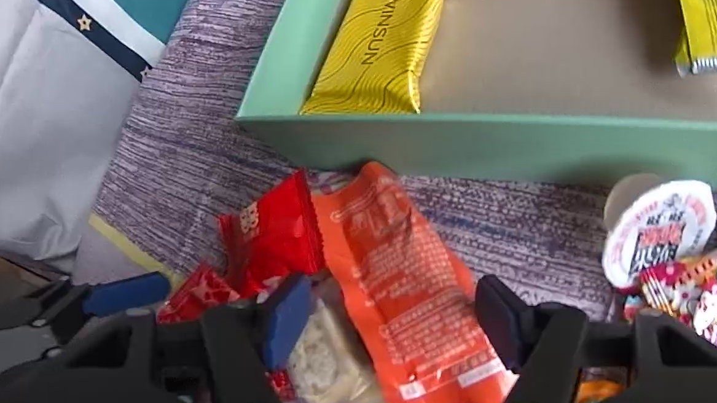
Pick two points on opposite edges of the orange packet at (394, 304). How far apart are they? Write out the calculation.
Real span ≈ 5.2 cm
Edge pixels: (352, 323), (470, 271)
Span in pixels = √((470 - 352)² + (323 - 271)²) = 129 px
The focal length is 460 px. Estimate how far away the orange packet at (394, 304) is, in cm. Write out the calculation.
Depth = focal length · real span / span in pixels = 460 · 5.2 / 129 = 18.5 cm
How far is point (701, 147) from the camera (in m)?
0.127
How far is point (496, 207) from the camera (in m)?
0.197
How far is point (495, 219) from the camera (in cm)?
19.6
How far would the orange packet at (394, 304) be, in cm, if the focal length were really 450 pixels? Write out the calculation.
Depth = focal length · real span / span in pixels = 450 · 5.2 / 129 = 18.1 cm
